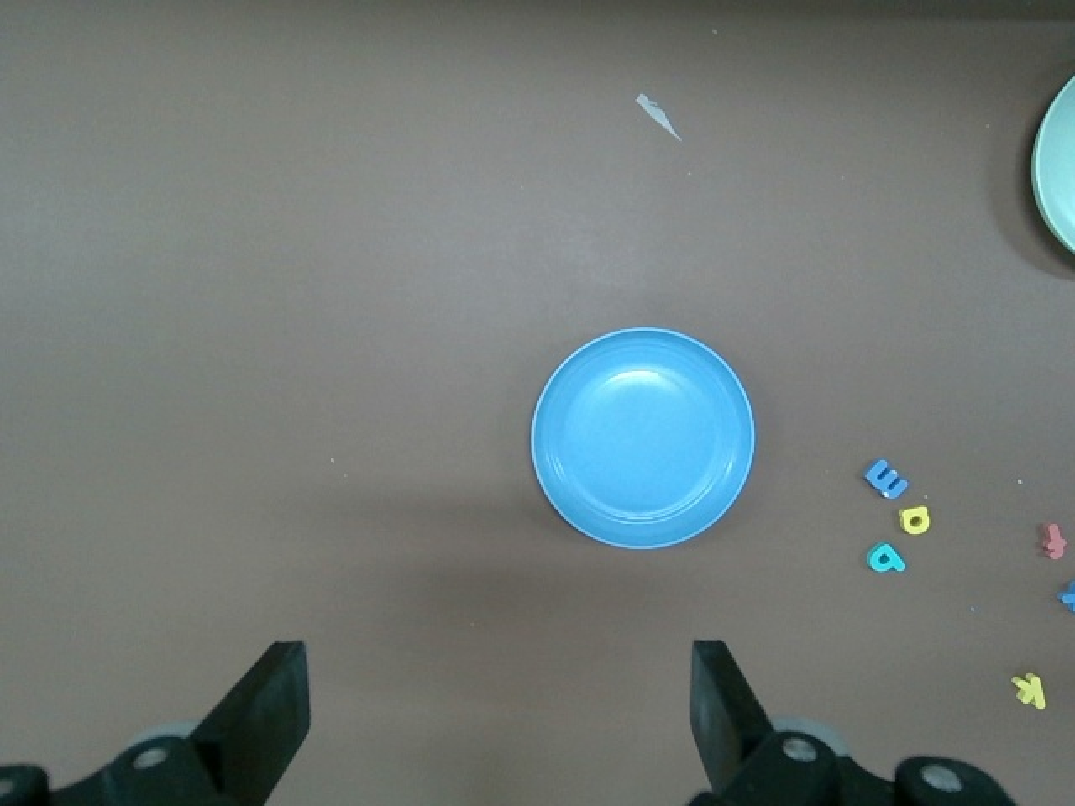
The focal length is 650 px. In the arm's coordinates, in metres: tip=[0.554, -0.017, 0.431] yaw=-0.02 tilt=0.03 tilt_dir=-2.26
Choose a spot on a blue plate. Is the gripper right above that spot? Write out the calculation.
Blue plate: pixel (642, 437)
Going straight down, the gripper lands at: (539, 429)
Offset right in the picture ~ 0.093 m
Offset up in the picture ~ -0.011 m
Picture right, in the arm's axes = (cos(yaw), sin(yaw)) = (cos(-0.02), sin(-0.02)) = (1.000, -0.020)
Picture up, in the arm's axes = (-sin(yaw), cos(yaw)) = (0.020, 1.000)
Move = offset right * picture right + offset up * picture up = 0.093 * (1.000, -0.020) + (-0.011) * (0.020, 1.000) = (0.093, -0.013) m
Target = tip + move = (0.554, -0.017) + (0.093, -0.013) = (0.647, -0.030) m
Length of the move = sqrt(0.093**2 + (-0.013)**2) = 0.094 m
Lined up (within 0.02 m)? 0.094 >= 0.02, so no
